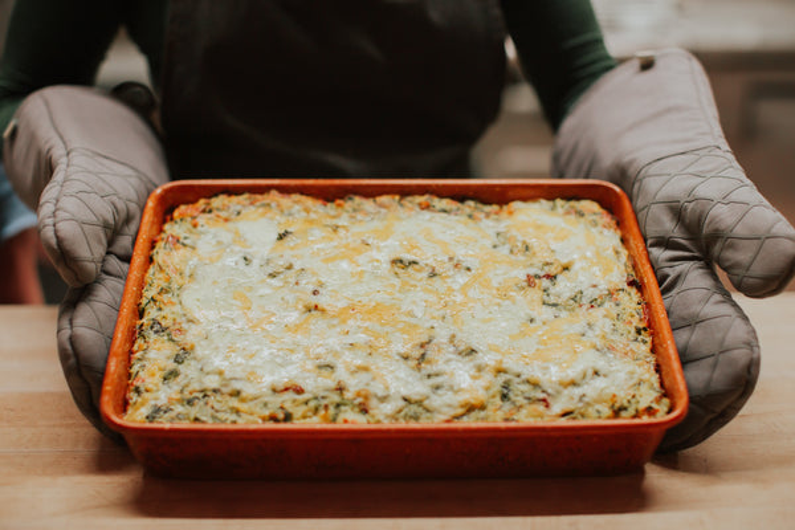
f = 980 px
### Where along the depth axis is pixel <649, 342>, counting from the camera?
62.9 centimeters

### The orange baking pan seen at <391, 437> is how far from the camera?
56.4 centimeters

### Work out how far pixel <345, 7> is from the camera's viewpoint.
77.3 centimeters

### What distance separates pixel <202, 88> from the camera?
77.4 centimeters

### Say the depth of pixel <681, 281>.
64.0 centimeters

